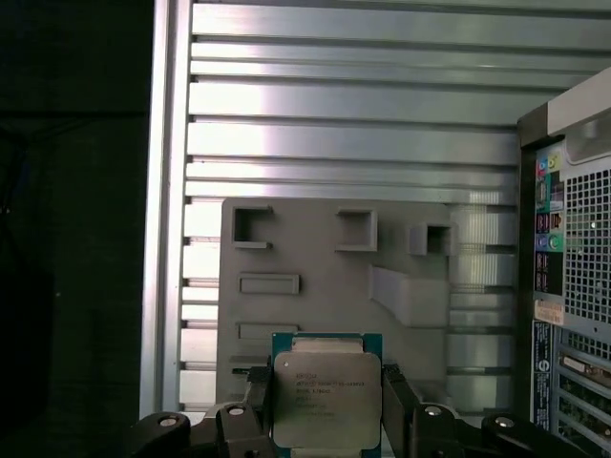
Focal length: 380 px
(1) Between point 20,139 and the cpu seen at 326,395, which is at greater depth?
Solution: Point 20,139 is deeper.
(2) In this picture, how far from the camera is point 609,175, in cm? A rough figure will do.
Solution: Looks like 27 centimetres.
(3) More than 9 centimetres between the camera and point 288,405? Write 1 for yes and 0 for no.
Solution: 1
